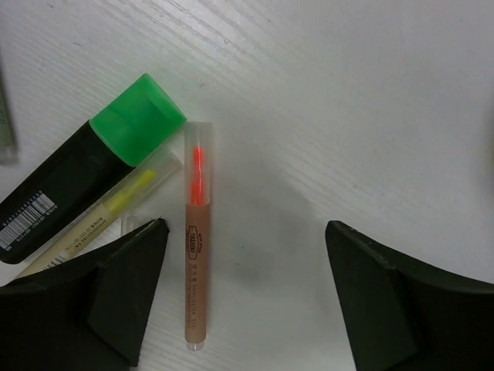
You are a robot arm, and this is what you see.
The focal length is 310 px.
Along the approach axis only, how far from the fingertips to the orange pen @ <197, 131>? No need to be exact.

3 cm.

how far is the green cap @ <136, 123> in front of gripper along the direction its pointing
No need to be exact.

2 cm.

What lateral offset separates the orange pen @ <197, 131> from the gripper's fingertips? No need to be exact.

Left: 2 cm.

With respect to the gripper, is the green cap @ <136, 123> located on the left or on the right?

Left.

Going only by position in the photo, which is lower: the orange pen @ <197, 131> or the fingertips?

The fingertips.

